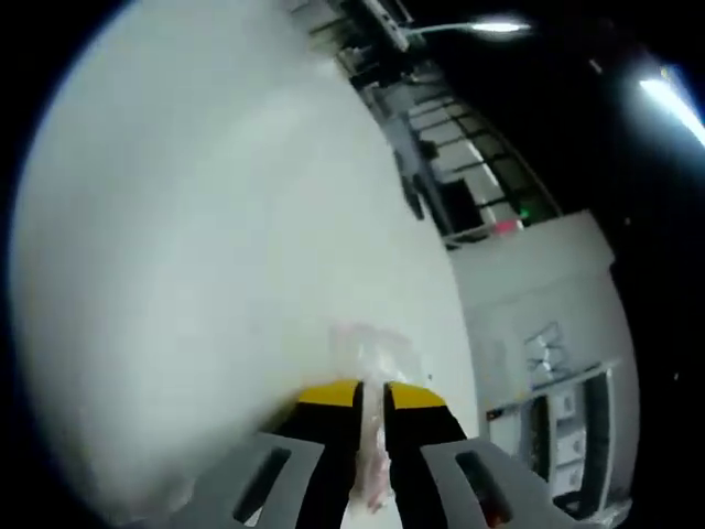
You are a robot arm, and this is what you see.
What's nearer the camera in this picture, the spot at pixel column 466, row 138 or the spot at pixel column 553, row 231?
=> The spot at pixel column 553, row 231
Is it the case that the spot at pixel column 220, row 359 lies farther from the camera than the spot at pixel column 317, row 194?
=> Nope
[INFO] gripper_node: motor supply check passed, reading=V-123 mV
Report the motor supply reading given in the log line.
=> V-123 mV
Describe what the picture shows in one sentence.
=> A tilted wide-angle view from a gripper with yellow-tipped fingers holding a crumpled clear plastic item over a white surface, with shelves, a white wall and bright lights in a dark room behind.
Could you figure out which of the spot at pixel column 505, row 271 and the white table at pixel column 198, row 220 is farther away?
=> The spot at pixel column 505, row 271
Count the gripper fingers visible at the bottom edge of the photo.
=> Two
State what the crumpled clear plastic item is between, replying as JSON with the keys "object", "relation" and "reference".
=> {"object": "crumpled clear plastic item", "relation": "between", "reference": "gripper fingers"}
